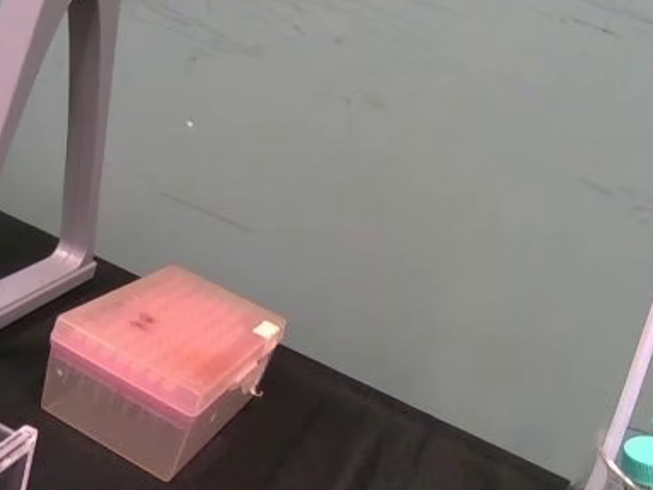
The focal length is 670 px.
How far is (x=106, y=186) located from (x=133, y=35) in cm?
17.7

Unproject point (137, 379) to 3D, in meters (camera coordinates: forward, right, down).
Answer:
(0.302, -0.088, 0.063)

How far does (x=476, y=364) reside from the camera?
746mm

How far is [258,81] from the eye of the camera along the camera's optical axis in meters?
0.73

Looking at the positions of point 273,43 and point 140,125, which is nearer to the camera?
point 273,43

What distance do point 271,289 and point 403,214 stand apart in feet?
0.58

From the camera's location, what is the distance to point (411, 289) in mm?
744

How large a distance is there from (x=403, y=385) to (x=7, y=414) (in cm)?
52.6

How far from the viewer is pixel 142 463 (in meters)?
0.31

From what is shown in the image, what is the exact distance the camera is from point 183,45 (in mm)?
742

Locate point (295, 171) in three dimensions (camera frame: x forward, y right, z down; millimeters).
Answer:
(744, -35, -78)

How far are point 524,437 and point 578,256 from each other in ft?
0.69

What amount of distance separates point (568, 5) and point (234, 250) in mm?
412

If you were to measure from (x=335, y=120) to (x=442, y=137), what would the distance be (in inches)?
4.37

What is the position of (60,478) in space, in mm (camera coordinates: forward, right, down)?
(288, -122, 107)

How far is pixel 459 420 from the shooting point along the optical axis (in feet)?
2.51

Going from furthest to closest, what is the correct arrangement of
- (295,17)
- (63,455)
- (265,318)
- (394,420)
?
(295,17), (394,420), (265,318), (63,455)

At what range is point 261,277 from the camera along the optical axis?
2.569 ft

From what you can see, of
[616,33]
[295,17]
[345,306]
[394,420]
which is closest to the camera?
[394,420]

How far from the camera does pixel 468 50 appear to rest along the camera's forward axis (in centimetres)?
67.8

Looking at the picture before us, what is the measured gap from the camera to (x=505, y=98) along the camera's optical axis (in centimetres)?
68.0

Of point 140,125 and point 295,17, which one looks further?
point 140,125
